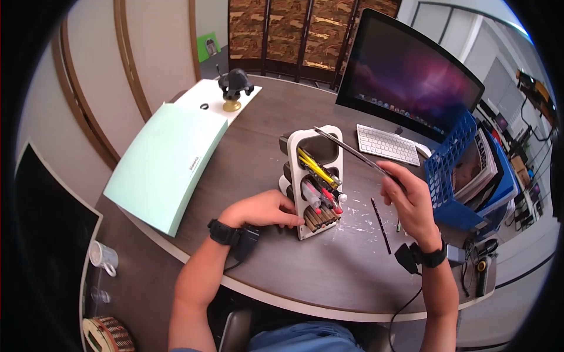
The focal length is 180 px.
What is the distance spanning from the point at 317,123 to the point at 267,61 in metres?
1.874

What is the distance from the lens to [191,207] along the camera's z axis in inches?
15.23

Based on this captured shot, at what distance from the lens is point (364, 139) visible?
1.885 feet

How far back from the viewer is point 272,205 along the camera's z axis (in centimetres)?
32.0

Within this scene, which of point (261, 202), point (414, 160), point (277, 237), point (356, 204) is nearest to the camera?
point (261, 202)

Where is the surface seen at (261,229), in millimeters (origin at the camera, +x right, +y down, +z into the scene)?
(-61, 118, 383)

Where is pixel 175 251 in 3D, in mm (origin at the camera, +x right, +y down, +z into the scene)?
(-257, 169, 322)

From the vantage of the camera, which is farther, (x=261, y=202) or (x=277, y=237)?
(x=277, y=237)

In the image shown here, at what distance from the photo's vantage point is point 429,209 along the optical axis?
19.9cm

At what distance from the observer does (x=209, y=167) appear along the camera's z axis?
45.4 cm

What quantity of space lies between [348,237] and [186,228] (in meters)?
0.380

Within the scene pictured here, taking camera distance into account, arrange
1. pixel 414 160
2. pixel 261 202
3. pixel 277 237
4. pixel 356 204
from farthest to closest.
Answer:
1. pixel 414 160
2. pixel 356 204
3. pixel 277 237
4. pixel 261 202

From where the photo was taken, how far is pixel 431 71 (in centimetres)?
36.0

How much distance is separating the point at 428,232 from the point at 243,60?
240.2 cm

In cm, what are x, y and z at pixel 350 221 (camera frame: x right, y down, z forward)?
(15.1, 11.3, 42.1)

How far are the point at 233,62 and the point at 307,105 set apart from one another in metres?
1.861

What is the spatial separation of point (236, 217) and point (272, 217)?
0.208 ft

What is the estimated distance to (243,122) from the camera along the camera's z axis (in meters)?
0.564

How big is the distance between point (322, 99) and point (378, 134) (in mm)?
280

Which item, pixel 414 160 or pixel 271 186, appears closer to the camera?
pixel 271 186

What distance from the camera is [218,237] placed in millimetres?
284

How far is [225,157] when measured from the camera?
1.566 feet
